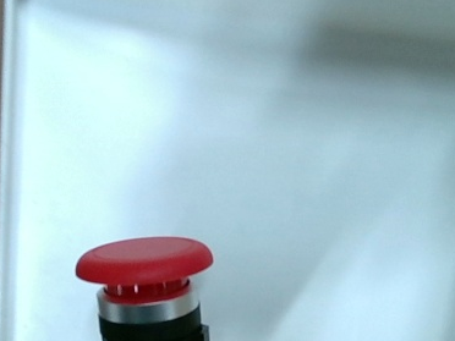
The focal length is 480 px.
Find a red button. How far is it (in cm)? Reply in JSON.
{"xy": [143, 264], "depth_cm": 13.6}
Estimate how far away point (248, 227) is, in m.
0.236
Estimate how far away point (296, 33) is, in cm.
21.5
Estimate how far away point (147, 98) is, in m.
0.219
